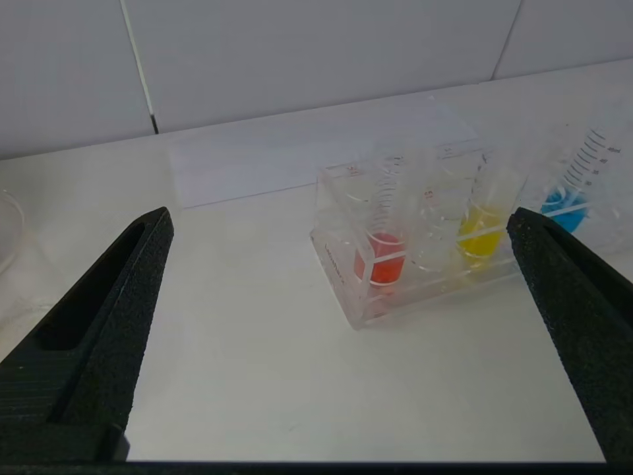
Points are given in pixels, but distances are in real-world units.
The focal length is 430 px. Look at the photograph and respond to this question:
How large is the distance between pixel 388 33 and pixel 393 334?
30.7cm

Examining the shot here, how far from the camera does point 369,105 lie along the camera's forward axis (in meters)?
0.461

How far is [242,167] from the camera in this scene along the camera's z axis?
1.269 ft

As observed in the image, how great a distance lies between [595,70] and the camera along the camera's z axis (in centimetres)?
55.2

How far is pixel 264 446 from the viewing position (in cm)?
23.9

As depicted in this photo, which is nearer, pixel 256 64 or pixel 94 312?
pixel 94 312

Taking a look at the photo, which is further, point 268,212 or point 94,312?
point 268,212

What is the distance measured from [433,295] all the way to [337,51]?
0.264 meters

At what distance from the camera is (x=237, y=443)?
24.0cm

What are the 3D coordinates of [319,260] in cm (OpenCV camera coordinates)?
(0.2, 1.8, 32.7)

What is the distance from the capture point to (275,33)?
0.391 meters

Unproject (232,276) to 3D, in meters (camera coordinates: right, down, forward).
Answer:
(-0.062, 0.028, 0.313)

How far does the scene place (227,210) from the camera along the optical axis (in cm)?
35.5

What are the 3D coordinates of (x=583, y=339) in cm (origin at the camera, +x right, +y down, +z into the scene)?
(5.4, 2.1, 8.7)

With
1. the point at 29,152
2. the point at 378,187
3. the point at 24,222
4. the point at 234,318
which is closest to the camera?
the point at 24,222

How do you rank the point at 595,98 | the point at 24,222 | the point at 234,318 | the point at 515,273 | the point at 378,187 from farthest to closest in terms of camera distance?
the point at 595,98, the point at 378,187, the point at 515,273, the point at 234,318, the point at 24,222

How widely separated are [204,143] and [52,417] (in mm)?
368

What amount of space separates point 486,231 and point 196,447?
0.218 m

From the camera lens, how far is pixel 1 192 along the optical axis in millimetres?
355

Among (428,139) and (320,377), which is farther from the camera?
(428,139)

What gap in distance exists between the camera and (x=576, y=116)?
47.8 centimetres

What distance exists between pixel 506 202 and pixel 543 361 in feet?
0.357
